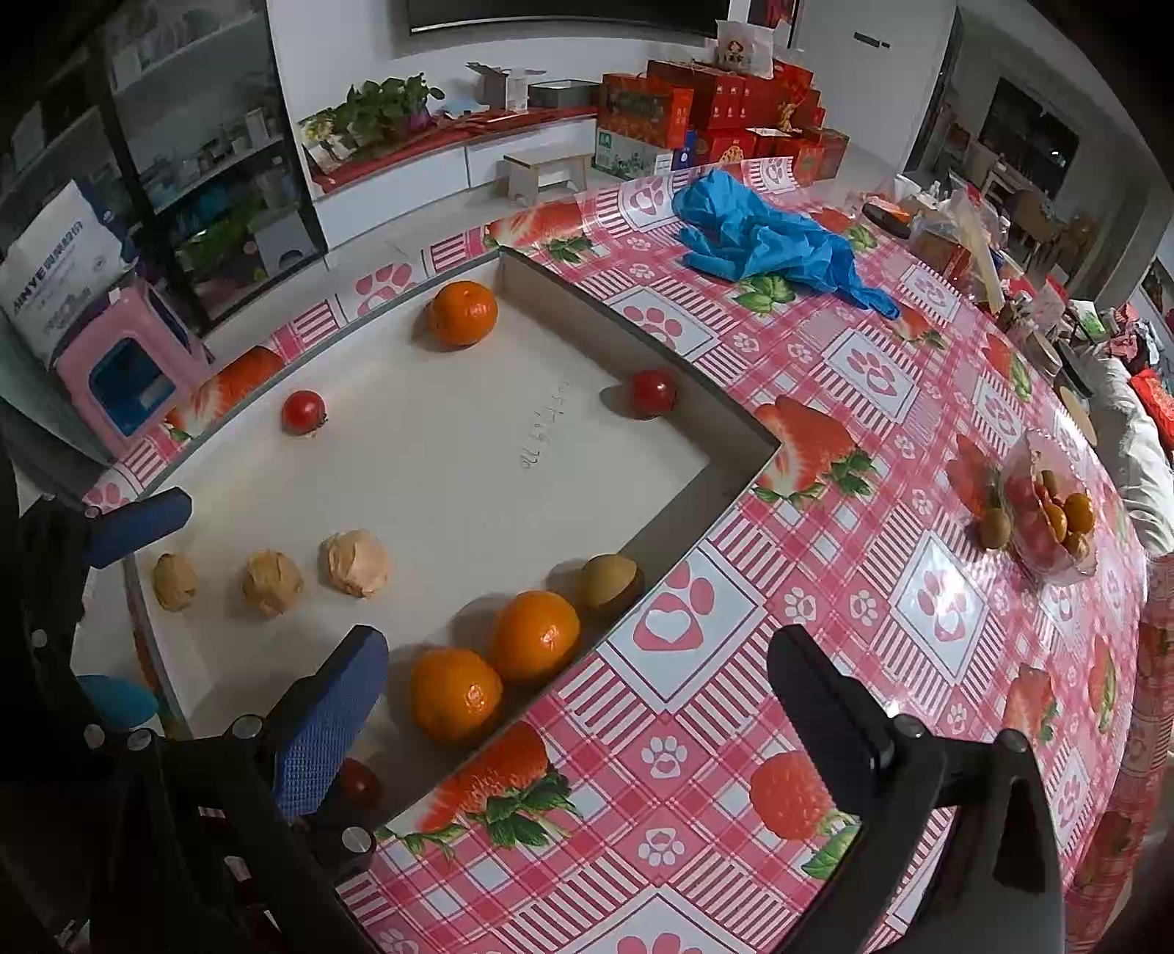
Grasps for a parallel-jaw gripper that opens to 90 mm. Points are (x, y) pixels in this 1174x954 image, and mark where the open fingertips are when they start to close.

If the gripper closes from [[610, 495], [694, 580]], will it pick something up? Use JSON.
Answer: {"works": false, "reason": "off_balance"}

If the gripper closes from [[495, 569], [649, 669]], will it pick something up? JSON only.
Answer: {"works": true}

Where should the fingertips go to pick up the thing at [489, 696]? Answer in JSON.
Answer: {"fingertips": [[500, 589], [597, 690]]}

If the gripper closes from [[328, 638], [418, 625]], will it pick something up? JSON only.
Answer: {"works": false, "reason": "misses"}

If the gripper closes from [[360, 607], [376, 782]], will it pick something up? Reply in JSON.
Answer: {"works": false, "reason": "finger_hits_object"}

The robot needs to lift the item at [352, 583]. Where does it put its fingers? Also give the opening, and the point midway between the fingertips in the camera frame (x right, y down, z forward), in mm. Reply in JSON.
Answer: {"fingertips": [[333, 613], [401, 530]], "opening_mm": 49, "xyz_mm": [-91, 31, 181]}

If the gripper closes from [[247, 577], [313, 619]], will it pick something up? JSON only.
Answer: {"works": true}

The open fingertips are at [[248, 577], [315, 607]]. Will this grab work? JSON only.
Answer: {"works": true}

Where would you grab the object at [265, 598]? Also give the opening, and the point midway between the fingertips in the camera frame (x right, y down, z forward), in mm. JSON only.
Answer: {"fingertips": [[261, 636], [304, 544]], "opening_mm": 49, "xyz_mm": [-135, 41, 173]}

